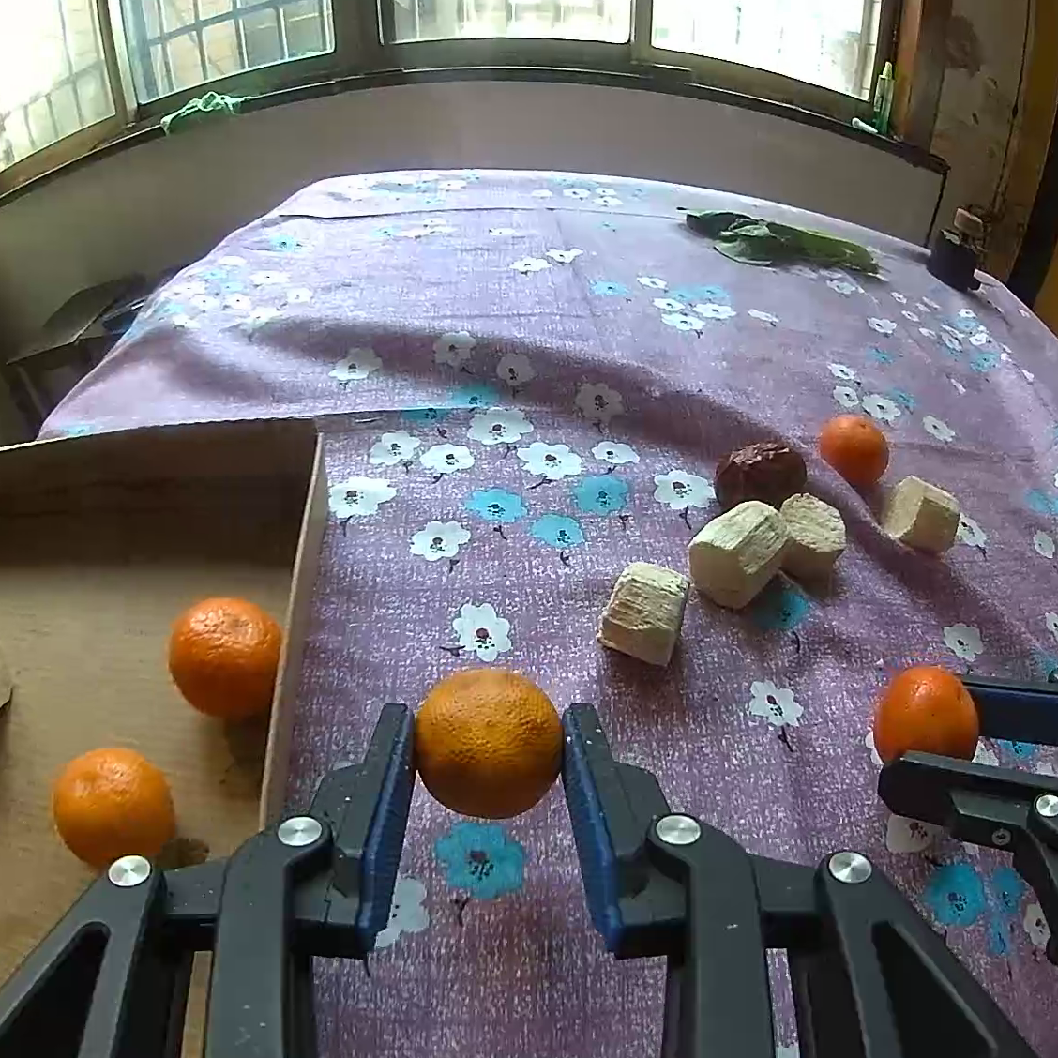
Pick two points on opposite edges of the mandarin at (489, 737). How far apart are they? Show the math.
Actual size ≈ 3.2 cm
Edge pixels: (489, 668), (489, 820)
Size in the image = 820 - 668 = 152 px
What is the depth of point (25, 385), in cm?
106.3
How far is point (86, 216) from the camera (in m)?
1.012
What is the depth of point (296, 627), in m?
0.160
